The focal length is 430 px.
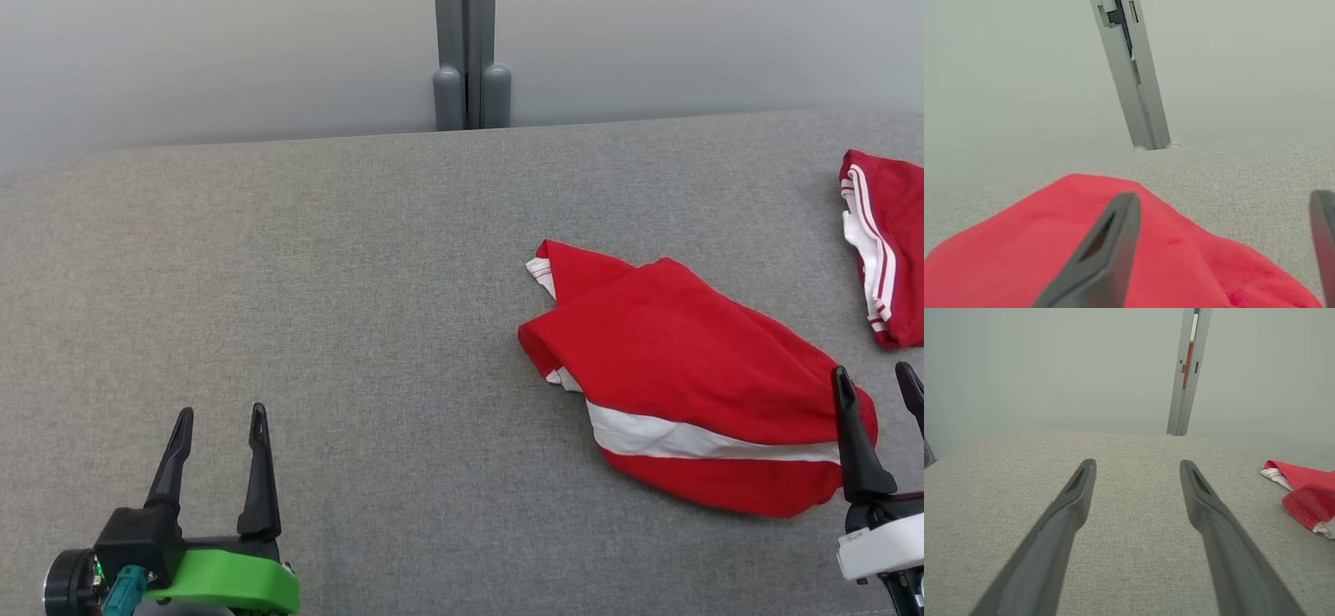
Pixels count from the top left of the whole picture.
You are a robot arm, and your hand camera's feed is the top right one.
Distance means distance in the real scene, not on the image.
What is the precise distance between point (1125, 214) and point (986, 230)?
0.598ft

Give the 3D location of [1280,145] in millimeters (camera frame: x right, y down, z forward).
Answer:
(158, -10, 436)

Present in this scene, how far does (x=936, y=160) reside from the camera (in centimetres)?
99.5

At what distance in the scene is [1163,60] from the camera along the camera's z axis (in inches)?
29.86

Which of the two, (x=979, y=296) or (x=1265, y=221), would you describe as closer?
(x=979, y=296)

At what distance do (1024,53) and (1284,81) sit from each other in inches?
18.36

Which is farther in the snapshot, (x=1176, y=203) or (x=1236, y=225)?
(x=1176, y=203)

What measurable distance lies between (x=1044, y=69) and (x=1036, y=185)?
39.8 cm

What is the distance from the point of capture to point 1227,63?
28.73 inches

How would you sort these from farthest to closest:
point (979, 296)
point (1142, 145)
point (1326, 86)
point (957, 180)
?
point (1142, 145) → point (1326, 86) → point (957, 180) → point (979, 296)

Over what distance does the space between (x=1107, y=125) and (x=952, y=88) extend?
30.3cm

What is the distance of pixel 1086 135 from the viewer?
871 millimetres

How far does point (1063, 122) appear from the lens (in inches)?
34.28

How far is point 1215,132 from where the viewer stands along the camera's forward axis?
2.600 ft

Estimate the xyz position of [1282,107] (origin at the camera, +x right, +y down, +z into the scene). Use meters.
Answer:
(0.271, -0.083, 0.738)

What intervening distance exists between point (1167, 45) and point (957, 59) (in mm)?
396

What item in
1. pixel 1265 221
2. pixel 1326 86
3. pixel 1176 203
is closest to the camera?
pixel 1265 221

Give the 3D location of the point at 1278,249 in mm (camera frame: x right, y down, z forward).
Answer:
(105, 68, 290)

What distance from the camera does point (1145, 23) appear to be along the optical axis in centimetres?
73.6

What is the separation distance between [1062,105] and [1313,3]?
0.483 m

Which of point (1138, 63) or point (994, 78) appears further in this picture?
point (994, 78)

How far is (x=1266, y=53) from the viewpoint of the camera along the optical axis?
0.702m

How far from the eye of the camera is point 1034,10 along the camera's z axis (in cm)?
78.0
